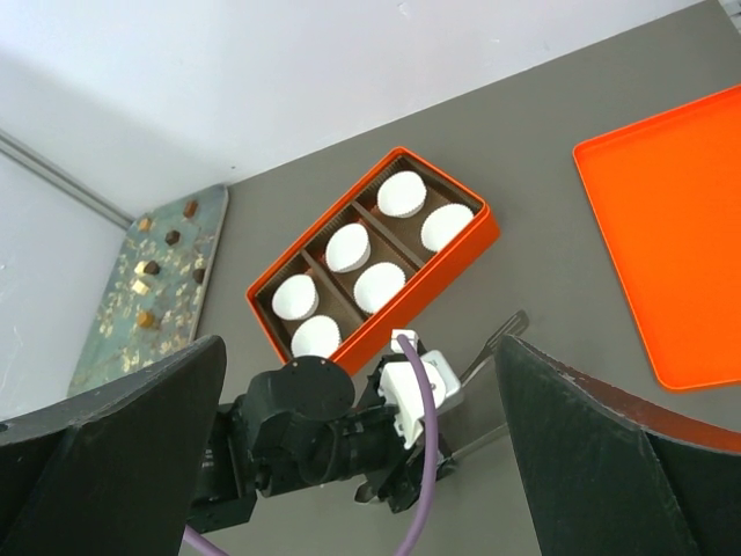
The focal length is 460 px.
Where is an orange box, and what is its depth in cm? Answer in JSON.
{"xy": [395, 236], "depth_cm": 60.0}
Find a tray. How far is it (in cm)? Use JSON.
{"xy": [660, 176], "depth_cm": 51.0}
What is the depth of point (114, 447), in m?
0.084
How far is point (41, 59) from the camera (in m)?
0.717
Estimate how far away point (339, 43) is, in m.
0.675
